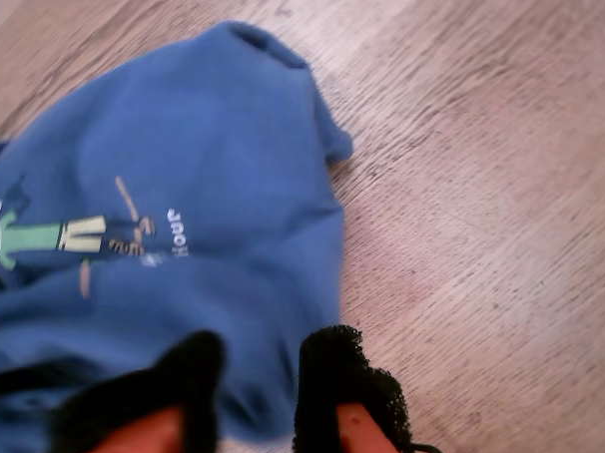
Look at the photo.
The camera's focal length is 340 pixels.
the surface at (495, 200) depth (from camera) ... 20.3 cm
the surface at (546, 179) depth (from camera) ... 19.9 cm
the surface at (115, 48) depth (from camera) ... 23.6 cm
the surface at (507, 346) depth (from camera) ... 20.3 cm
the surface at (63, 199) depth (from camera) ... 18.3 cm
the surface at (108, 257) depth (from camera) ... 18.2 cm
